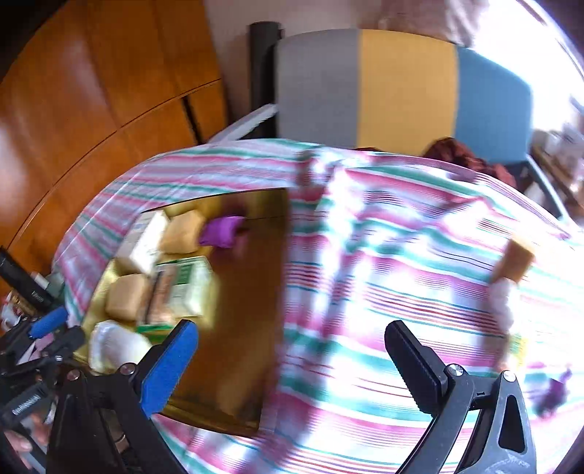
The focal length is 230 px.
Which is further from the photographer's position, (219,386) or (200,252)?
(200,252)

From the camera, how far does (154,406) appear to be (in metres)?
0.058

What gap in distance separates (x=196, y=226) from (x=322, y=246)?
17.8 cm

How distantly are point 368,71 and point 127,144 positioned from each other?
1.003 m

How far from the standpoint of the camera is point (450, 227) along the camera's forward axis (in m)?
0.254

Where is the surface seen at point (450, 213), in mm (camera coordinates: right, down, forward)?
(232, -60, 261)

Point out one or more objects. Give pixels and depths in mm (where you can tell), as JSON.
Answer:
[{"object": "brown block", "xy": [517, 261]}, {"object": "tray", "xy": [237, 328], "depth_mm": 222}]

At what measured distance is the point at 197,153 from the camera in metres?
0.516

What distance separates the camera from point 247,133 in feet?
2.386

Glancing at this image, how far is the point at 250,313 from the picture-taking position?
0.232 m

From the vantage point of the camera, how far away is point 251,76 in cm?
81.1

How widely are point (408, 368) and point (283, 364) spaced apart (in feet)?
0.454

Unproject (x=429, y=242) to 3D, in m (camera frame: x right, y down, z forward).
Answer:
(0.175, -0.016, 0.245)

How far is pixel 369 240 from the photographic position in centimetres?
26.2

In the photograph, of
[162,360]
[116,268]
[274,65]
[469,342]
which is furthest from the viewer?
[274,65]

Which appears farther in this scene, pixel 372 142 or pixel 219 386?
pixel 372 142

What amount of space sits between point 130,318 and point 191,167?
0.402 meters

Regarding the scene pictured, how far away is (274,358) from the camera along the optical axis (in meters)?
0.197
